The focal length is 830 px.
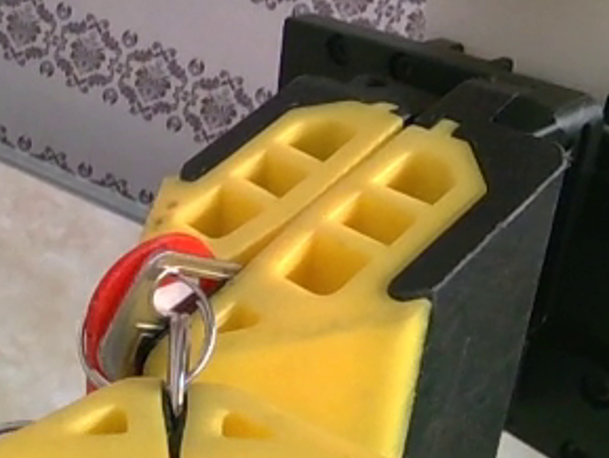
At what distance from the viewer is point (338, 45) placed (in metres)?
0.177

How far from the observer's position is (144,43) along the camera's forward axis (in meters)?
0.655

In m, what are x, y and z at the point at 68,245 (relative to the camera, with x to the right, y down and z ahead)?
(-0.168, 0.013, 0.583)

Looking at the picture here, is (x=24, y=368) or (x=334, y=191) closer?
(x=334, y=191)

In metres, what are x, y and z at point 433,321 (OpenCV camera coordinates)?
(0.017, 0.012, 0.118)

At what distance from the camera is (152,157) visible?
710 millimetres

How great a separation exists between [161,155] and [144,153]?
1.5 cm

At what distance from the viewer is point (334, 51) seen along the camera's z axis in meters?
0.178

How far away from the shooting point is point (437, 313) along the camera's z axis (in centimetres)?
11.8

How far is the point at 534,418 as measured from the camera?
0.169 metres

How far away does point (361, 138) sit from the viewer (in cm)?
14.2

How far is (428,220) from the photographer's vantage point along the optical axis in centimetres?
12.5

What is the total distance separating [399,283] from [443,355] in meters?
0.014

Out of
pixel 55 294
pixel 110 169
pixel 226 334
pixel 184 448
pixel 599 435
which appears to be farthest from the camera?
pixel 110 169

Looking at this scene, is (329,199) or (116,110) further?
(116,110)

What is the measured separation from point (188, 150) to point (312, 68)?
1.753ft

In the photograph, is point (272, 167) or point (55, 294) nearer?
point (272, 167)

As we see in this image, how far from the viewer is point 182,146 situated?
702 millimetres

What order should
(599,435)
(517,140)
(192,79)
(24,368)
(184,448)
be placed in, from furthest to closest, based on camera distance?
(192,79) → (24,368) → (599,435) → (517,140) → (184,448)

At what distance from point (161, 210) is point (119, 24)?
0.552 m

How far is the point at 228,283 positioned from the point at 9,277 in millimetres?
452

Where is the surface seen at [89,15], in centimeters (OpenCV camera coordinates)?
(-17.4, -17.3, 64.7)
